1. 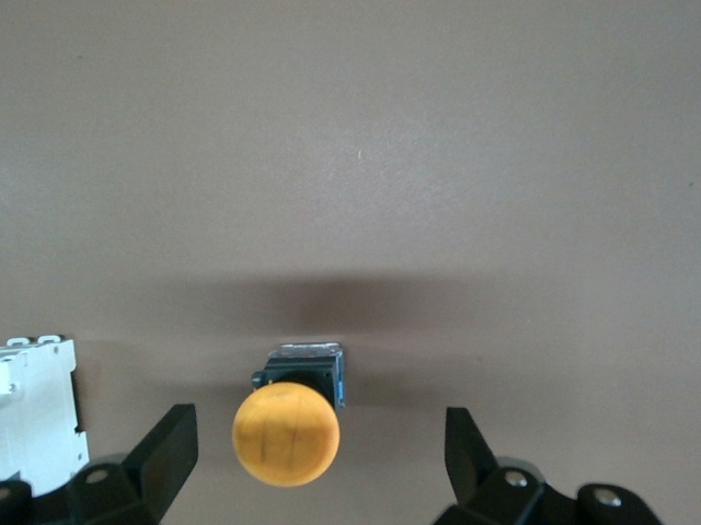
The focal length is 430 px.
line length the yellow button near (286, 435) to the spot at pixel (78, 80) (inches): 8.2
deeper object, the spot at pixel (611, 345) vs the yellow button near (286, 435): spot at pixel (611, 345)
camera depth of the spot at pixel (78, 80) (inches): 8.6
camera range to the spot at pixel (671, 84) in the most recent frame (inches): 8.4
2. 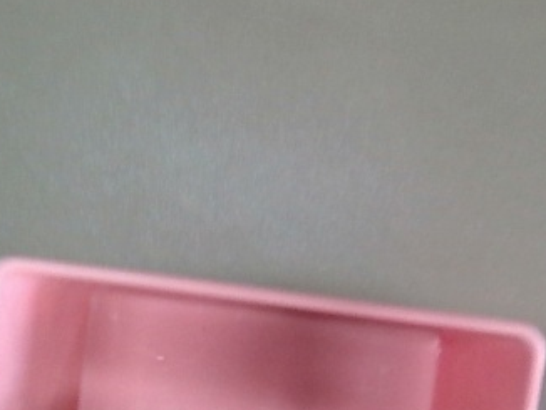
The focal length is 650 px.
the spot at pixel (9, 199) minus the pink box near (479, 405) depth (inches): 1.5
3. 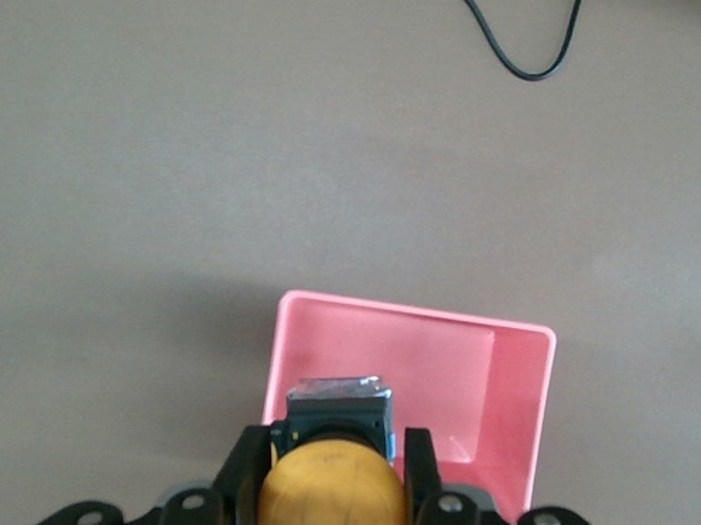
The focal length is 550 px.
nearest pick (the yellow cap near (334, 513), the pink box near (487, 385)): yellow cap
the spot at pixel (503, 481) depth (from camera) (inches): 12.6
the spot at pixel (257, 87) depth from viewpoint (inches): 13.5
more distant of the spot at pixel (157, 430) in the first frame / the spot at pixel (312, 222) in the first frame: spot at pixel (312, 222) in the first frame
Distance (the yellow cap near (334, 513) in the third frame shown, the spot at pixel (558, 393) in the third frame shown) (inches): 10.4
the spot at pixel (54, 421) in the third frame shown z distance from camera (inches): 13.2
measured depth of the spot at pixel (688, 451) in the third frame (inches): 14.6
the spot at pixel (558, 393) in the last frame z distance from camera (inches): 14.2
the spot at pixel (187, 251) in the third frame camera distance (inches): 13.4
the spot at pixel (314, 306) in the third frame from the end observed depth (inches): 8.9
